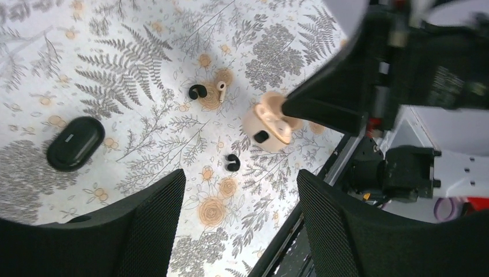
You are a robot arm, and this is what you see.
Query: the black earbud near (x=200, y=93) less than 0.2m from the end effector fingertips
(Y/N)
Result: N
